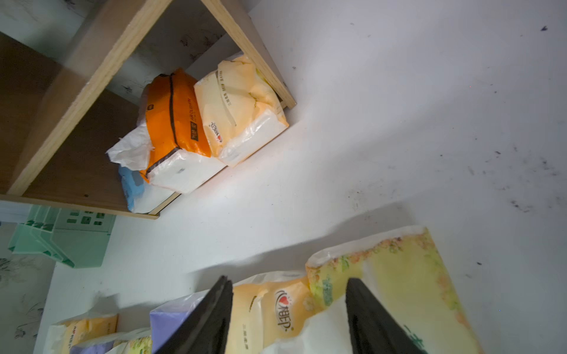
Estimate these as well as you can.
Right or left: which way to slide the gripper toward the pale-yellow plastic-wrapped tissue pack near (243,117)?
Left.
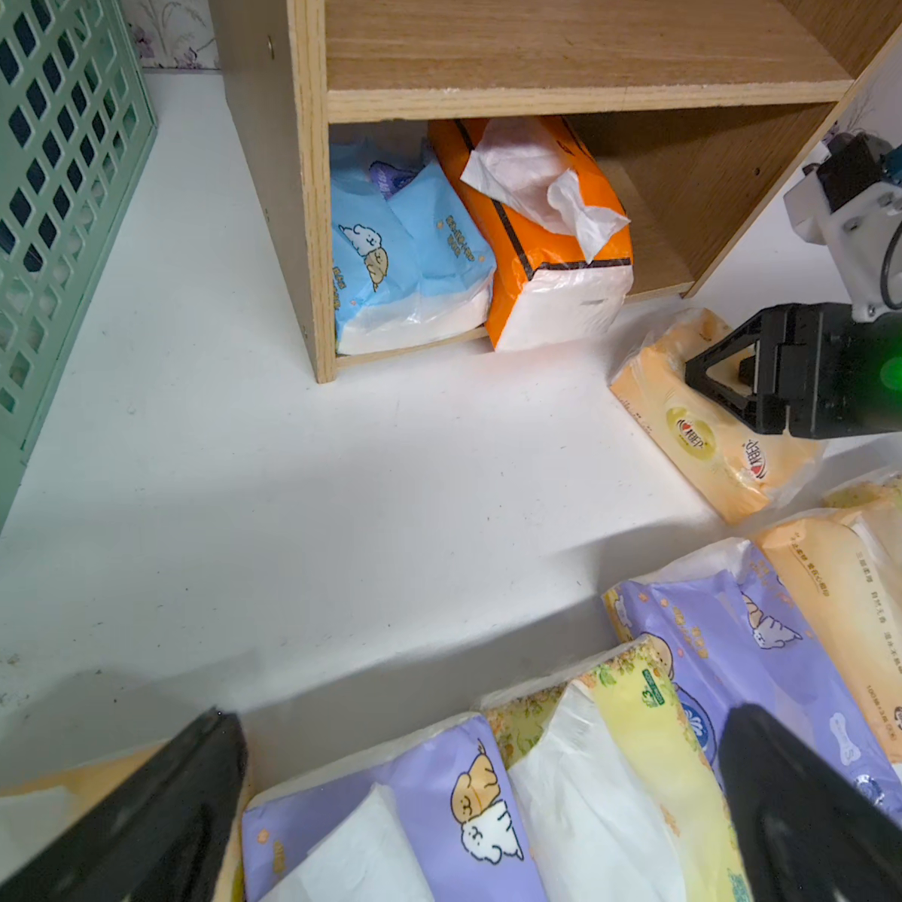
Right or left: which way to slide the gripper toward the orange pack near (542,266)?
Right.
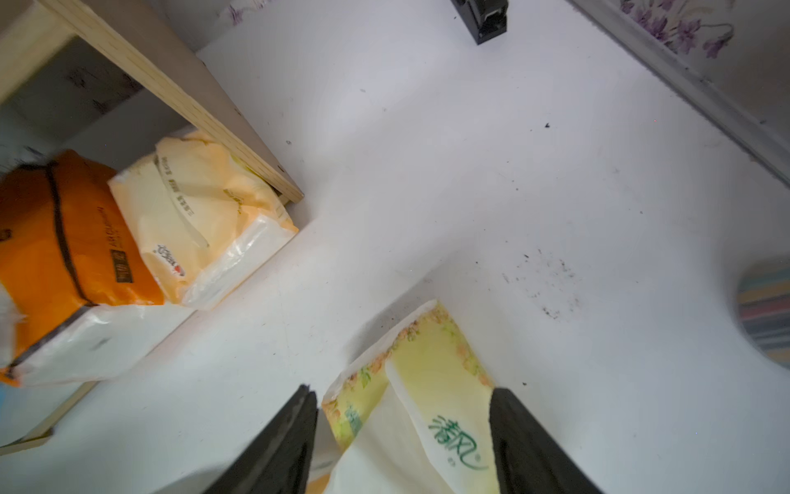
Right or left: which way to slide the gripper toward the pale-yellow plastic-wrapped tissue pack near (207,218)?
Left.
